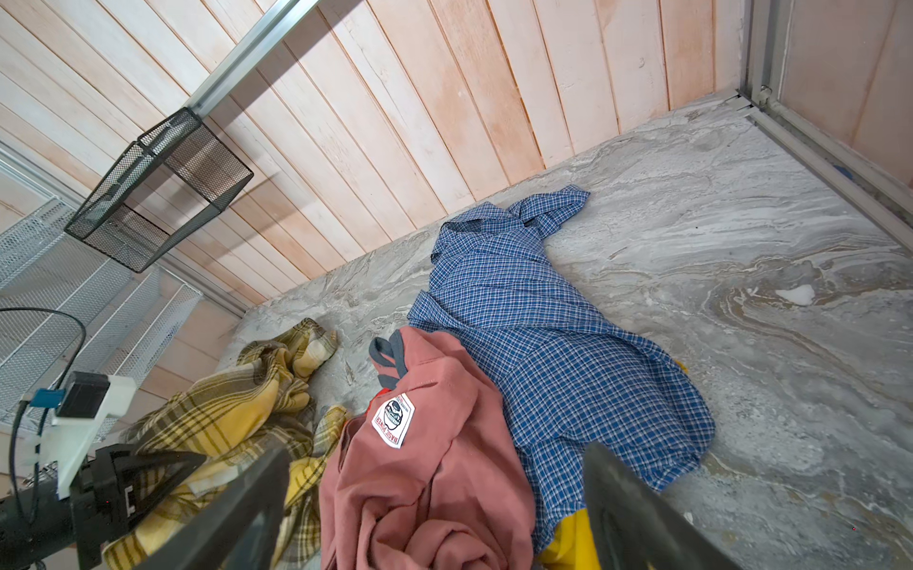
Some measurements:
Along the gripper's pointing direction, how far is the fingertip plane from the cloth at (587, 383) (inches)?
About 5.2 in.
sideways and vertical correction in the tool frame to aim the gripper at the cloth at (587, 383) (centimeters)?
12.6 cm to the right; 9.8 cm down.
